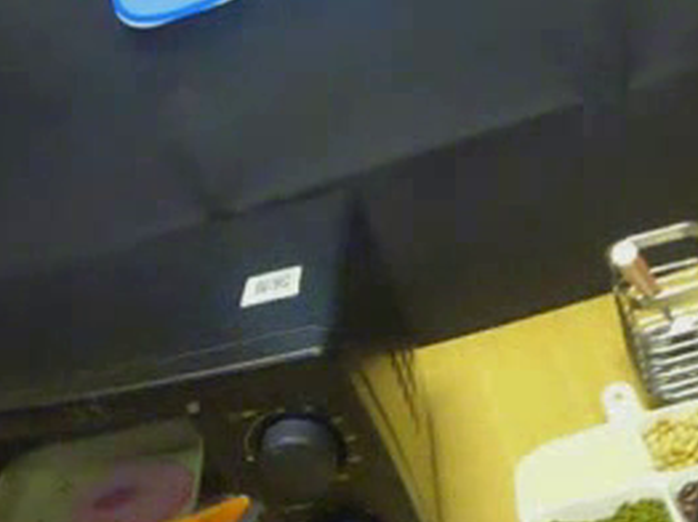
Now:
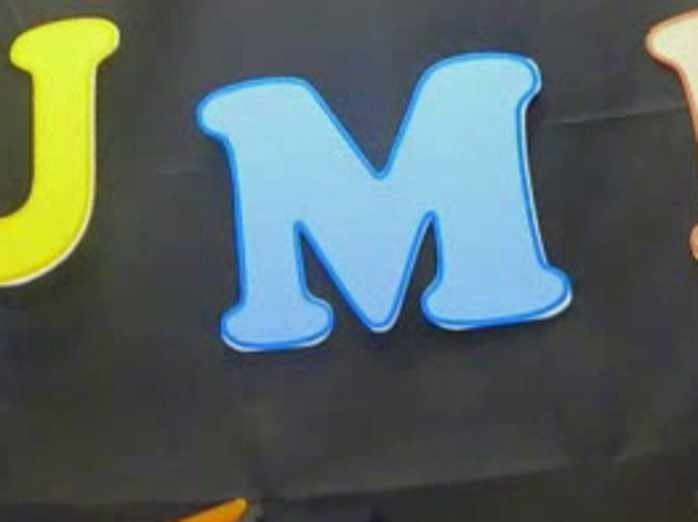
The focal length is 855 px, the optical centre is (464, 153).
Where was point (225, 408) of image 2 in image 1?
[139, 110]
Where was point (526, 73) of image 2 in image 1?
out of view
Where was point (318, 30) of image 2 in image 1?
out of view
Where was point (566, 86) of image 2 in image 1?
out of view
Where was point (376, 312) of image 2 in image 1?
out of view
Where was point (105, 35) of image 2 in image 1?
out of view
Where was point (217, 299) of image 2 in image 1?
out of view
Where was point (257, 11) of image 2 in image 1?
out of view
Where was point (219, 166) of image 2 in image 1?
out of view
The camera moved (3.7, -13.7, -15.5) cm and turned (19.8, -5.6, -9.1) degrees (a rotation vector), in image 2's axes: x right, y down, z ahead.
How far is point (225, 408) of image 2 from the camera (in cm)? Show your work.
Match in image 1: (139, 110)
Lens distortion: too large to triangulate
Depth by eye ≈ 77.5 cm
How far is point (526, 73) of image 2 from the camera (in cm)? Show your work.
Match in image 1: out of view, so can't triangulate
Depth by eye ≈ 83.0 cm
